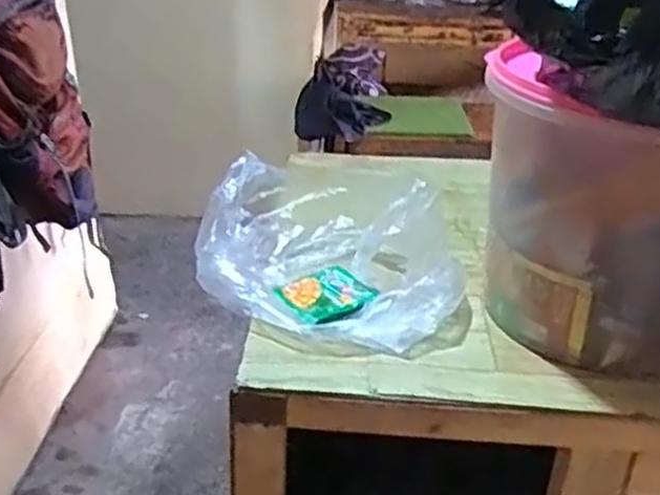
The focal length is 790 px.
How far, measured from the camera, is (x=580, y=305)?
68.1 centimetres

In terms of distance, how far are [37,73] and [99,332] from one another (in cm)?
103.7

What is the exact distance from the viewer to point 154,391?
2.342 m

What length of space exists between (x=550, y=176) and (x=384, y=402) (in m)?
0.229

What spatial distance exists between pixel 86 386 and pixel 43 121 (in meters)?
1.099

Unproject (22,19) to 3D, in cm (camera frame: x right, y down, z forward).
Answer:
(-64.5, -47.9, 163.8)

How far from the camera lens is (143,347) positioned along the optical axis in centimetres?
256.0

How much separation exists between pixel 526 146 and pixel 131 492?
5.513 ft

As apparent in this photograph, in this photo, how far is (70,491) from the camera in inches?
78.96

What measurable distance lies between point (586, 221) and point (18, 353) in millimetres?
1718

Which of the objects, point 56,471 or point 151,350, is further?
point 151,350

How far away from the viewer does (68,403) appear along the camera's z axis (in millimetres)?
2360

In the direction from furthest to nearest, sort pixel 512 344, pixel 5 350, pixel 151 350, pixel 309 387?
1. pixel 151 350
2. pixel 5 350
3. pixel 512 344
4. pixel 309 387

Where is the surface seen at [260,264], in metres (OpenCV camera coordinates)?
(-0.072, 0.018, 0.817)

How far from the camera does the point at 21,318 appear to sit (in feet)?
6.646

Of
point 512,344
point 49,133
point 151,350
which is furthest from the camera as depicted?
point 151,350

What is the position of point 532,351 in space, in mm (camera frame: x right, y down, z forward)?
(184, 95, 730)

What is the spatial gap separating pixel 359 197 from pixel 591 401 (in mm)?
341

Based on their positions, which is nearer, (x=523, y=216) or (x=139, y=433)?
(x=523, y=216)

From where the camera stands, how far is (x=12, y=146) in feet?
5.475

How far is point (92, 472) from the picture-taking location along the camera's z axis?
2.077 metres

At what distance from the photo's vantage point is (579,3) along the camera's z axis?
533mm

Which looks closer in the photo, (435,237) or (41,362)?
(435,237)
